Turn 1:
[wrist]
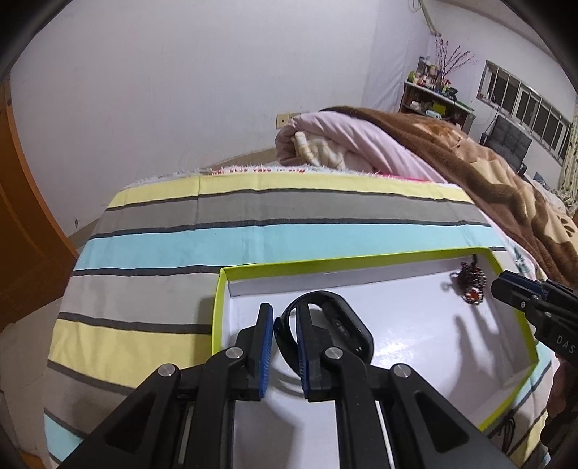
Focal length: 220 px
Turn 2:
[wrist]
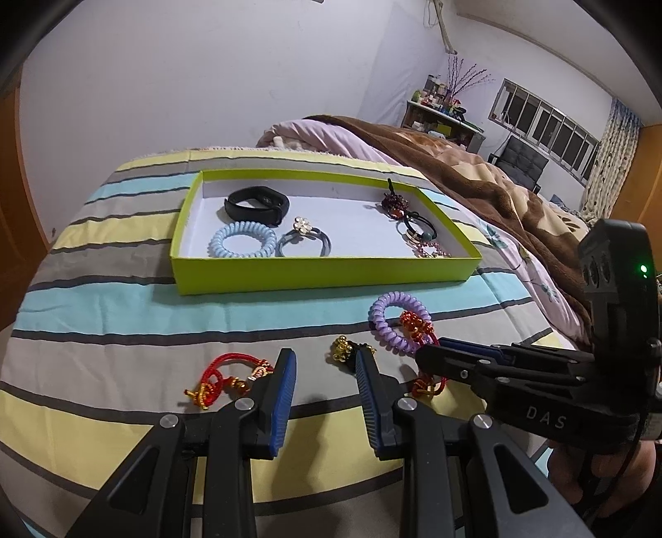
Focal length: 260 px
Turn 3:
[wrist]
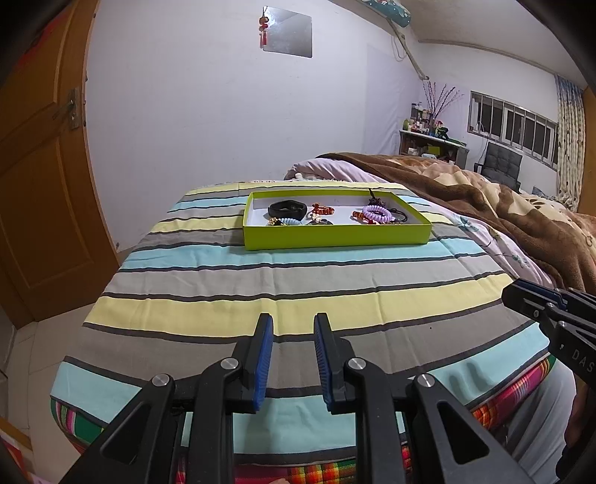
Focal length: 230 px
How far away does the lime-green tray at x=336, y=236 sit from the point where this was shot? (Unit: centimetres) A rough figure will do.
30 cm
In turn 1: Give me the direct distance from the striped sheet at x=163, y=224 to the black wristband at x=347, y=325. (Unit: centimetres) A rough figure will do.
20 cm
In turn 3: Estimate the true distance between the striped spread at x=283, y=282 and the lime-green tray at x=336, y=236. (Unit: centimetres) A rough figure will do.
10 cm
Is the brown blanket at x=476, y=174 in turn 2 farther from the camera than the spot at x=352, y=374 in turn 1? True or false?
True
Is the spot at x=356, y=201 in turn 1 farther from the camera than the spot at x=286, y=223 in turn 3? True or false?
False
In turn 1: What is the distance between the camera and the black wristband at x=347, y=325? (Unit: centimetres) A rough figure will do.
14 cm
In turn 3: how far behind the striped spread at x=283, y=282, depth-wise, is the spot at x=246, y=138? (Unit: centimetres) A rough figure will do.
103 cm
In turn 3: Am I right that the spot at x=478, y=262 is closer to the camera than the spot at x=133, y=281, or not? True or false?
False
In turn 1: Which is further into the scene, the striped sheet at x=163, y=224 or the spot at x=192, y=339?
The striped sheet at x=163, y=224
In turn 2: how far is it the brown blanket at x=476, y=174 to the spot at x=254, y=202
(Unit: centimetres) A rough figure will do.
78 cm
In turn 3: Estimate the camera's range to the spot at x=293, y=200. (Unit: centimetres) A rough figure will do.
42 cm
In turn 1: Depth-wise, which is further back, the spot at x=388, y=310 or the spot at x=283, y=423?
The spot at x=388, y=310
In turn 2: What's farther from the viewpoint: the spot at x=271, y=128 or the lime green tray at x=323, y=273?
The spot at x=271, y=128
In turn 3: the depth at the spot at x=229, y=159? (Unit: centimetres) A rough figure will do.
128 cm
